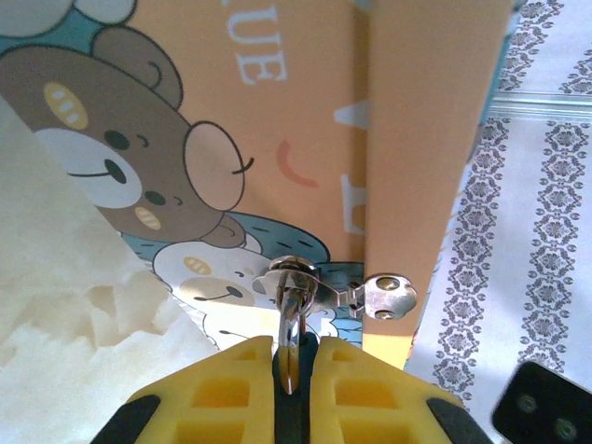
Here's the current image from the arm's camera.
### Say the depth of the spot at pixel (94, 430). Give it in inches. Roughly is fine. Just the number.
5

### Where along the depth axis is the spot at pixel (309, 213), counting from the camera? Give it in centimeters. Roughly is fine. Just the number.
7

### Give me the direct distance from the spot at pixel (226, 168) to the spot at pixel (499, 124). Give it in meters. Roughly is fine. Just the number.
0.82

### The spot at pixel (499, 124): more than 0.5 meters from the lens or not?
yes

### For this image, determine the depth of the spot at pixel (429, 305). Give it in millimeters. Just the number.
707

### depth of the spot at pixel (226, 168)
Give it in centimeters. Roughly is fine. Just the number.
7

